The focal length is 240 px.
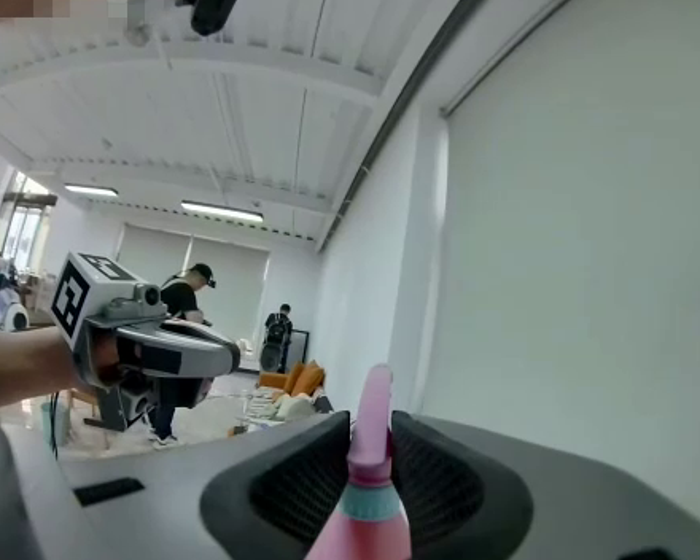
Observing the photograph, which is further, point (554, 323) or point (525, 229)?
point (525, 229)

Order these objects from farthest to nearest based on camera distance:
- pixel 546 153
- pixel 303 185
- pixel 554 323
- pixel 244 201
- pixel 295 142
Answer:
pixel 244 201, pixel 303 185, pixel 295 142, pixel 546 153, pixel 554 323

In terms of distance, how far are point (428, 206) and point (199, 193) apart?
3.28 meters

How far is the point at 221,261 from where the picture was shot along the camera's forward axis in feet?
13.39

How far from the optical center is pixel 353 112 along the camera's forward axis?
1.59m

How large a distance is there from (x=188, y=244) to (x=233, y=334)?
5.951 ft

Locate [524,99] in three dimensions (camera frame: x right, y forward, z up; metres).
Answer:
(0.585, 0.600, 0.642)

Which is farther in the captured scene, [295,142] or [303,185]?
[303,185]

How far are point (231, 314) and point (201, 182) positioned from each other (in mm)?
2280

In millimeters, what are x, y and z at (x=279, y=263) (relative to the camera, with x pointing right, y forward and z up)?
(-1248, 4193, 297)

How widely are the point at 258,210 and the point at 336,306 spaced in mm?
2240

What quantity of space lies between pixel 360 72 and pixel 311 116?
0.58 metres

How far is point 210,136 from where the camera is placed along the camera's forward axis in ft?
6.50

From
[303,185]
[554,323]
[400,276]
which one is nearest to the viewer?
[554,323]

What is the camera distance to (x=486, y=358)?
630mm

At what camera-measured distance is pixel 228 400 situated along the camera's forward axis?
273.2cm

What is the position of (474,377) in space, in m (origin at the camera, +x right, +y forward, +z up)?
(0.387, 0.657, -0.307)

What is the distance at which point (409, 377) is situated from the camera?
0.90 meters

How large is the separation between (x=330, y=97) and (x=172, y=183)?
2.26 m

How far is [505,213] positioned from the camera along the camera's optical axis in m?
0.66

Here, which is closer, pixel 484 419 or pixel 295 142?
pixel 484 419

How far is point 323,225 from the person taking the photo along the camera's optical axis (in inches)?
137.74

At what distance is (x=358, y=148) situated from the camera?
1.74 m
